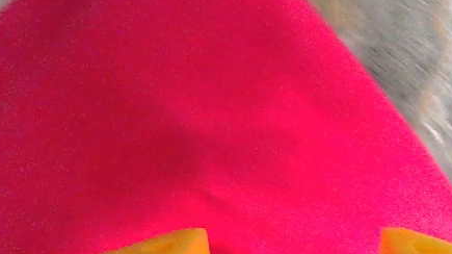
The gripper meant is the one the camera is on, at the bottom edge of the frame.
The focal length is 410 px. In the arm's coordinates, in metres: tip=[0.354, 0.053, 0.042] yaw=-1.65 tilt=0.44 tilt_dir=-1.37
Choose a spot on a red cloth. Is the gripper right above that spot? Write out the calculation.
Red cloth: pixel (161, 89)
Spot straight below the gripper: (263, 206)
Error right in the picture ≈ -0.023 m
Error up in the picture ≈ 0.036 m
Picture right, in the arm's axes = (cos(yaw), sin(yaw)) = (cos(-1.65), sin(-1.65)) = (-0.079, -0.997)
Picture up, in the arm's axes = (-sin(yaw), cos(yaw)) = (0.997, -0.079)
Move = error right × picture right + error up × picture up = -0.023 × (-0.079, -0.997) + 0.036 × (0.997, -0.079) = (0.038, 0.020) m
Goal = tip + move = (0.354, 0.053) + (0.038, 0.020) = (0.392, 0.073) m
Distance to move = √(0.038² + 0.020²) = 0.043 m
Lined up (within 0.02 m)? 0.043 ≥ 0.02, so no
